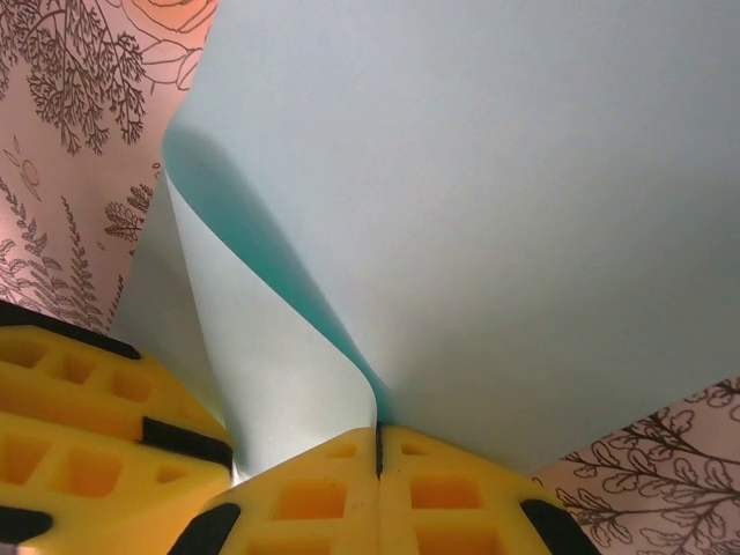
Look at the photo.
Please give distance of the point at 474,422 from the sheet at pixel 486,208. Tell me briefly. -> I get 38 mm.
Please report the distance between the lens and the sheet at pixel 486,208. Tell me briefly. -> Maybe 66 mm.
When you look at this picture and think about how far things are from the camera, which would you say is nearer, the point at 474,422 or the point at 128,330? Tell me briefly. -> It's the point at 474,422.
which is nearer, the point at 41,34 or the point at 340,508
Tell me briefly. -> The nearer one is the point at 340,508.
So how far away from us is the point at 297,76 in this picture? Tell me briefly. -> 75 mm or so.
I want to know how far the point at 31,349 is from the camera. Tell me briefly. -> I'd say 102 mm.
From the point at 128,330, how far is the point at 31,349? Tell me briefly. -> Close to 30 mm.
distance camera the point at 592,468
Tell me briefly. -> Close to 72 mm.
